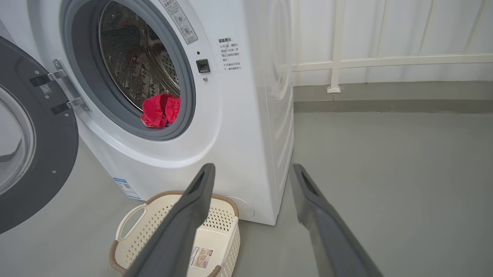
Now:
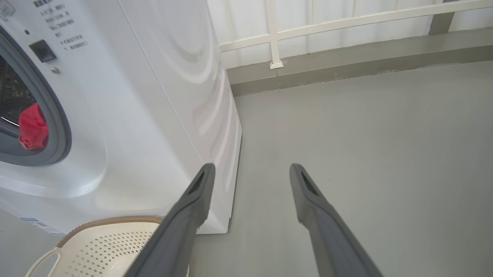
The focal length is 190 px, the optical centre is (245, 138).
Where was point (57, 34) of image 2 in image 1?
[224, 59]
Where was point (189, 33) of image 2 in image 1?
[280, 61]
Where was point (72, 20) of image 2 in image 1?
[238, 54]
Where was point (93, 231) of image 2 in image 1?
[172, 198]
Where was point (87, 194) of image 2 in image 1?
[182, 167]
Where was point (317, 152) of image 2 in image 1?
[366, 176]
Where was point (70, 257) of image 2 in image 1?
[152, 215]
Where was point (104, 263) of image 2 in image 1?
hidden
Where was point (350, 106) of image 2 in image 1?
[404, 139]
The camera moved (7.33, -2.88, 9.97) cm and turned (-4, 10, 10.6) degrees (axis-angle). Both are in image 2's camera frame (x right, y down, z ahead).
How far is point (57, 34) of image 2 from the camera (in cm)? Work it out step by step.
In image 1: (224, 59)
Lens distortion: too large to triangulate
Depth ≈ 16.9 cm
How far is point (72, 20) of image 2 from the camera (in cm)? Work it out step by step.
In image 1: (238, 54)
Lens distortion: too large to triangulate
Depth ≈ 16.1 cm
